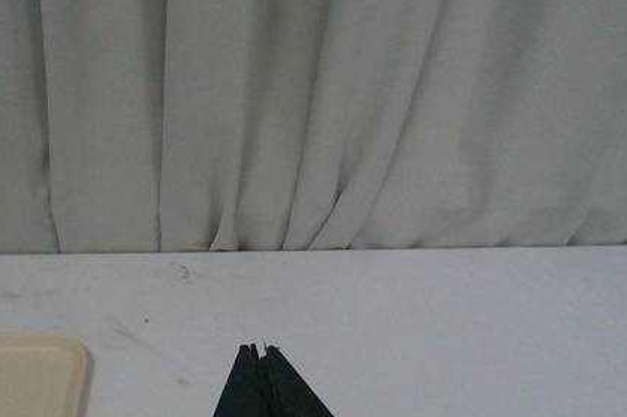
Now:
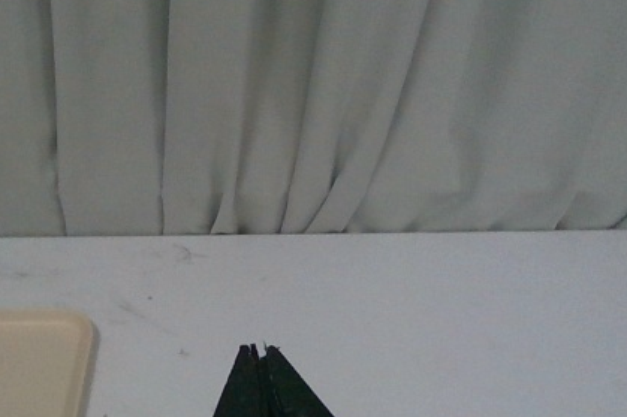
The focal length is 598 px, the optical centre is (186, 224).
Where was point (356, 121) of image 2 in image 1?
[362, 136]
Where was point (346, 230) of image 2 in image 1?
[350, 247]
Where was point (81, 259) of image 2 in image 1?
[75, 278]
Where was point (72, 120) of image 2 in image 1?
[65, 135]
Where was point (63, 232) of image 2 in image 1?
[57, 250]
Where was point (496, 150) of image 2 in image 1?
[507, 164]
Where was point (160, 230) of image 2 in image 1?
[158, 248]
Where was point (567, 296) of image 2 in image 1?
[583, 317]
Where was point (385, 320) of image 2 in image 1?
[393, 344]
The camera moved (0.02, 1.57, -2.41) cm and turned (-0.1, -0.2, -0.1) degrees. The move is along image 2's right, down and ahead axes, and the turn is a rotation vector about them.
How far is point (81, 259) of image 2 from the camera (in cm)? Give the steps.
Same point in image 1: (75, 278)
Lens distortion: small
With the camera's turn undone = (75, 278) rotated by (0.1, 0.2, 0.1) degrees = (77, 277)
Parallax in y = 277 - 259 = 18 px
Pixels from centre = 277 - 224 = 53 px
Depth = (focal length * move down - pixels from centre * move ahead) / parallax = (598 * 1.57 - 53 * (-2.41)) / 18 = (938.86 - (-127.73)) / 18 = 1066.59 / 18 = 59.3 cm
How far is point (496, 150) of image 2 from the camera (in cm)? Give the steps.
Same point in image 1: (507, 164)
Lens distortion: small
With the camera's turn undone = (507, 164) rotated by (0.1, 0.2, 0.1) degrees = (510, 163)
Parallax in x = 510 - 496 = 14 px
Pixels from centre = 510 - 186 = 324 px
Depth = (focal length * move right - pixels from centre * move ahead) / parallax = (598 * 0.02 - 324 * (-2.41)) / 14 = (11.96 - (-780.84)) / 14 = 792.8 / 14 = 56.6 cm
